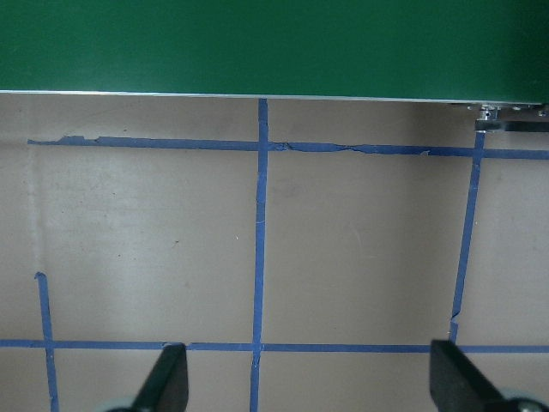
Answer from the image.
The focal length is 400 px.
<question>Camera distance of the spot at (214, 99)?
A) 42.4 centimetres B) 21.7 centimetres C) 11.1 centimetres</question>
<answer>A)</answer>
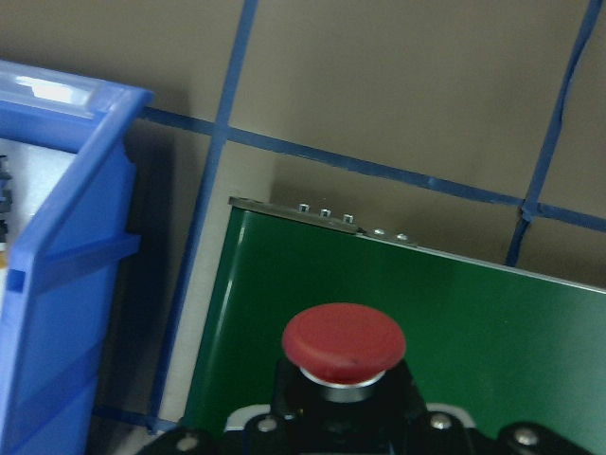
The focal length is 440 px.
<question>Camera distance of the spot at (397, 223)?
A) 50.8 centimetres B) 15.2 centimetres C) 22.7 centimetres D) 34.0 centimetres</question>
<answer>D)</answer>
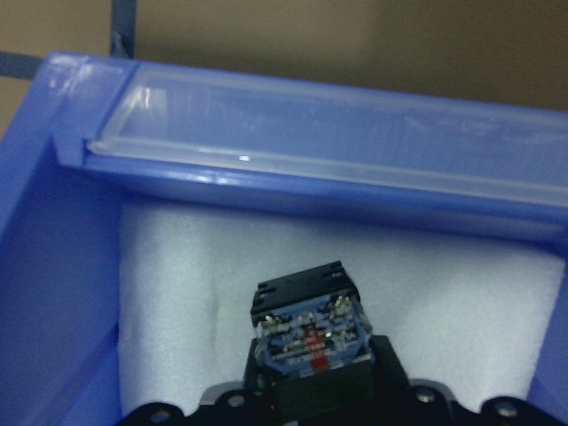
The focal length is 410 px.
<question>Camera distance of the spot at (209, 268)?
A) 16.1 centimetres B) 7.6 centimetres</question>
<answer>A)</answer>
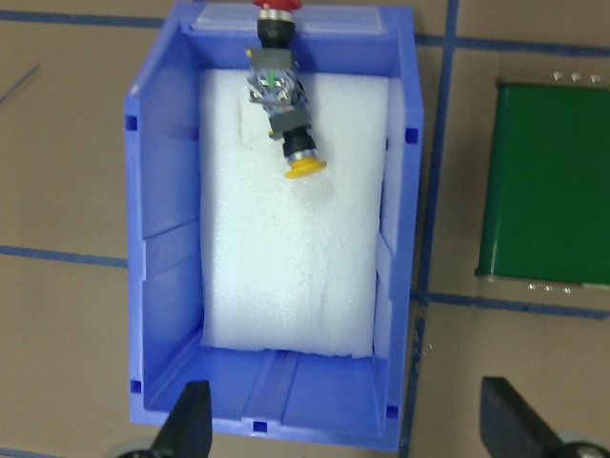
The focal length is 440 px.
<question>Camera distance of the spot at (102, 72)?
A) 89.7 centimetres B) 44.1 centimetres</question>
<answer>B)</answer>
